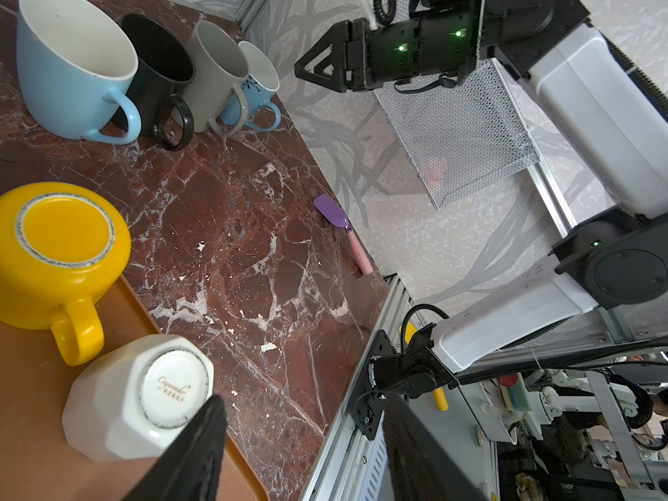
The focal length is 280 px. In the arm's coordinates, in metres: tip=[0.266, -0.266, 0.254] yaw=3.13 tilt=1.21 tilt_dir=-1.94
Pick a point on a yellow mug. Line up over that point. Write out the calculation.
Yellow mug: at (53, 256)
Going straight down, the gripper lands at: (156, 434)
Gap right in the image ≈ -0.086 m
Gap up in the image ≈ 0.086 m
Image right, in the arm's axes = (cos(yaw), sin(yaw)) = (cos(3.13), sin(3.13)) = (-1.000, 0.012)
Image up, in the arm's axes = (-sin(yaw), cos(yaw)) = (-0.012, -1.000)
Move = gap right · image right + gap up · image up = -0.086 · (-1.000, 0.012) + 0.086 · (-0.012, -1.000) = (0.085, -0.087) m
Goal = tip + move = (0.266, -0.266) + (0.085, -0.087) = (0.351, -0.353) m
Length of the move = √(0.085² + (-0.087)²) = 0.122 m
Lined up before the move (within 0.02 m)? 0.122 ≥ 0.02, so no
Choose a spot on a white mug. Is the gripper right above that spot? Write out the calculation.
White mug: at (136, 398)
Going straight down, the gripper lands at: (156, 434)
Gap right in the image ≈ -0.017 m
Gap up in the image ≈ 0.017 m
Image right, in the arm's axes = (cos(yaw), sin(yaw)) = (cos(3.13), sin(3.13)) = (-1.000, 0.012)
Image up, in the arm's axes = (-sin(yaw), cos(yaw)) = (-0.012, -1.000)
Move = gap right · image right + gap up · image up = -0.017 · (-1.000, 0.012) + 0.017 · (-0.012, -1.000) = (0.017, -0.017) m
Goal = tip + move = (0.266, -0.266) + (0.017, -0.017) = (0.283, -0.283) m
Length of the move = √(0.017² + (-0.017)²) = 0.024 m
Lined up (within 0.02 m)? 0.024 ≥ 0.02, so no
